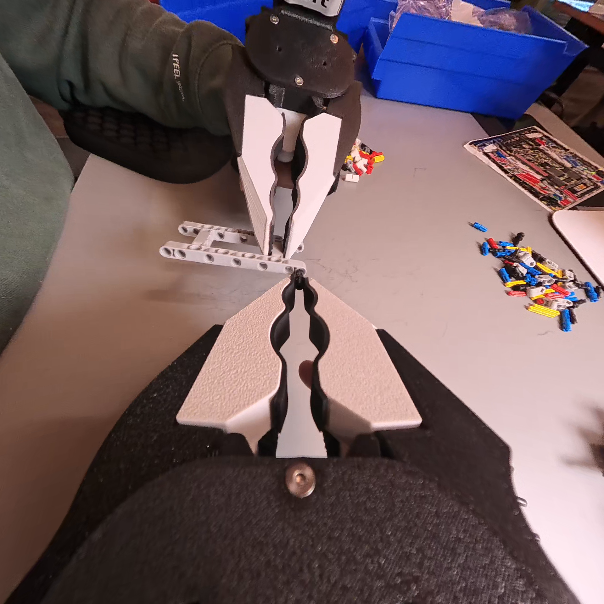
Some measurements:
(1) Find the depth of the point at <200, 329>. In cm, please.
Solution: 19.6 centimetres.
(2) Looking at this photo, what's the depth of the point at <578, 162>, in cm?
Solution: 40.7 centimetres.
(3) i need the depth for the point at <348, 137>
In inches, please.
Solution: 6.8 inches.
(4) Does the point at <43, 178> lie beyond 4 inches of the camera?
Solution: Yes.
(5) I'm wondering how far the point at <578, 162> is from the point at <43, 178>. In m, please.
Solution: 0.701 metres.
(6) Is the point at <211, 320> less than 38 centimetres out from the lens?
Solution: Yes.
